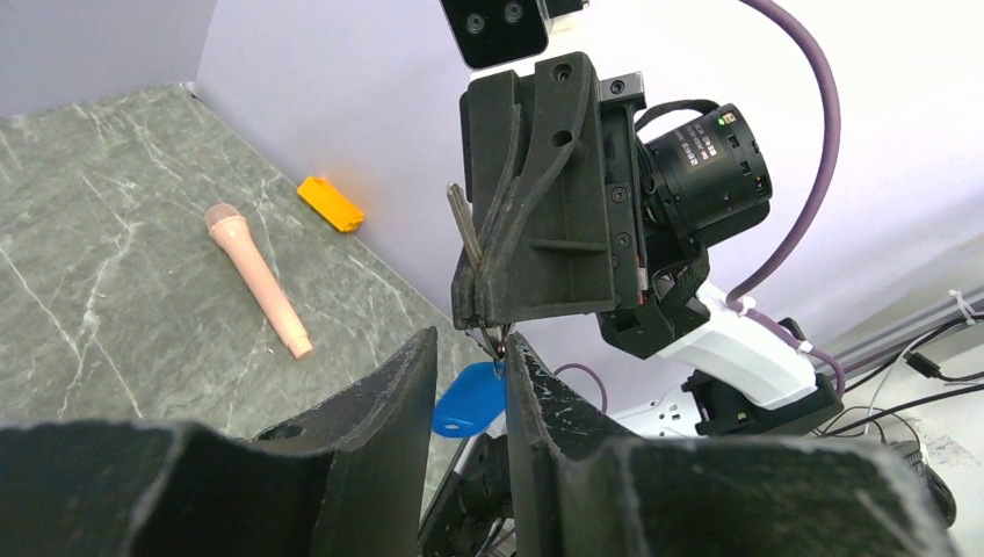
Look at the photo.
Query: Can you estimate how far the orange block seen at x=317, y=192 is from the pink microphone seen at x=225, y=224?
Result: Around 180 millimetres, point to point.
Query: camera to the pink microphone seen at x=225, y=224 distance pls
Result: About 652 millimetres from the camera.
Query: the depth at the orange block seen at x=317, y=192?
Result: The orange block seen at x=317, y=192 sits about 803 millimetres away.
